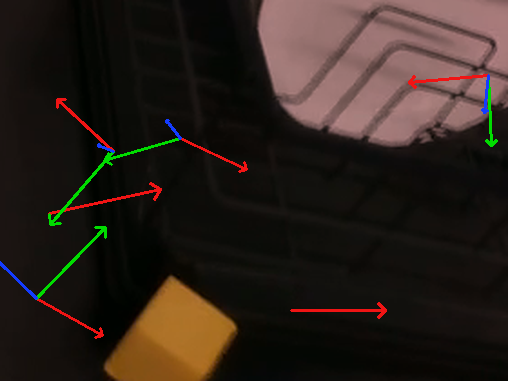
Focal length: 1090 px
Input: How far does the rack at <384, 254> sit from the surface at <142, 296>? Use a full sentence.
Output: The Euclidean distance from the surface at <142, 296> to the rack at <384, 254> measures 15.7 centimetres.
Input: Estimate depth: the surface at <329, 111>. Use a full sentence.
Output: The camera is separated from the surface at <329, 111> by 62.3 centimetres.
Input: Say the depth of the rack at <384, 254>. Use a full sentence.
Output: The range from the camera to the rack at <384, 254> is 59.3 centimetres.
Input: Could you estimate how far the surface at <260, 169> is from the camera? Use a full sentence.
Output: The range from the camera to the surface at <260, 169> is 60.0 centimetres.
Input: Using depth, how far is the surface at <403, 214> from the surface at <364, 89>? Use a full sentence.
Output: A string stretched from the surface at <403, 214> to the surface at <364, 89> would measure 7.7 centimetres.
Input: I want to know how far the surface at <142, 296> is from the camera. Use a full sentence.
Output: The image puts the surface at <142, 296> at a depth of 49.3 centimetres.
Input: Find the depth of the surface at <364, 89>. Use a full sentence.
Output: From where the picture was taken, the surface at <364, 89> is about 61.7 centimetres away.
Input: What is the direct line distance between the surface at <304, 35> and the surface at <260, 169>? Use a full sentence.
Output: Measured in 3D, the distance from the surface at <304, 35> to the surface at <260, 169> is 7.7 centimetres.
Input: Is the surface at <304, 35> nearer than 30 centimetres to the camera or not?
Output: Nope.
